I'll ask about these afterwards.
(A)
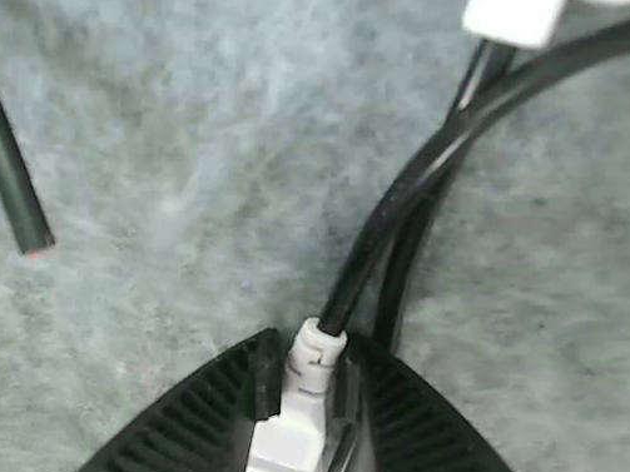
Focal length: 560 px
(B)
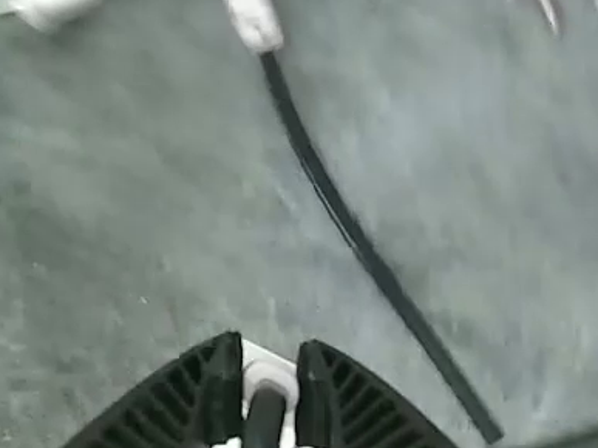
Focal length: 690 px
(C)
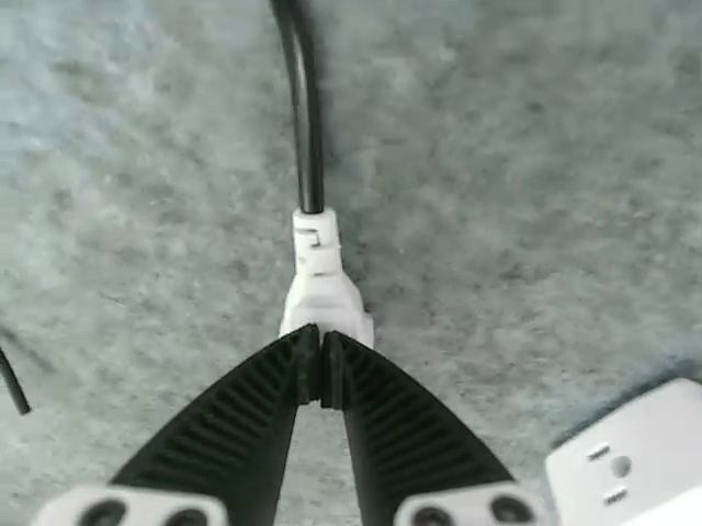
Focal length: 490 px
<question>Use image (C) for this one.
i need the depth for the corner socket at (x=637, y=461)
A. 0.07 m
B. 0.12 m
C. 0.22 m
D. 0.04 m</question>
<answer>B.</answer>
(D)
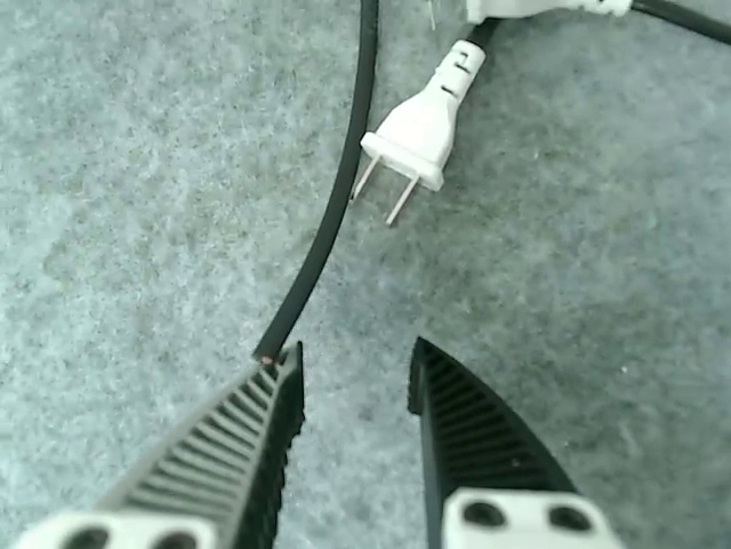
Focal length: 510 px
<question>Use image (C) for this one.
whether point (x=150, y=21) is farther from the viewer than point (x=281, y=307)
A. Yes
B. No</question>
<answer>B.</answer>
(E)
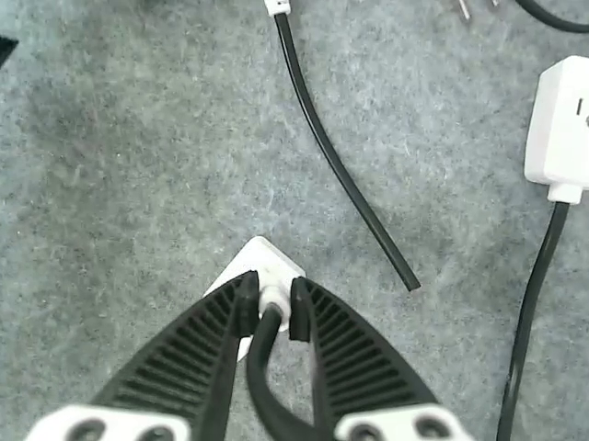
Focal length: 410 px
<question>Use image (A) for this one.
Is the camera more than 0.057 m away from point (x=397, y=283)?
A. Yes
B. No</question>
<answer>A.</answer>
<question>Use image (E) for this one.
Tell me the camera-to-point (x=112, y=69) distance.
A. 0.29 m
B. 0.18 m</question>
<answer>B.</answer>
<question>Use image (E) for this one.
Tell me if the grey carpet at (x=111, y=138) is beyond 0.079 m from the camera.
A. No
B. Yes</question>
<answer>B.</answer>
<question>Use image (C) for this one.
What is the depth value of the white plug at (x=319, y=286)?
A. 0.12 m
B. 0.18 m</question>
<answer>A.</answer>
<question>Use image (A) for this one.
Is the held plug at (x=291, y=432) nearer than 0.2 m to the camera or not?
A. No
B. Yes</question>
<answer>B.</answer>
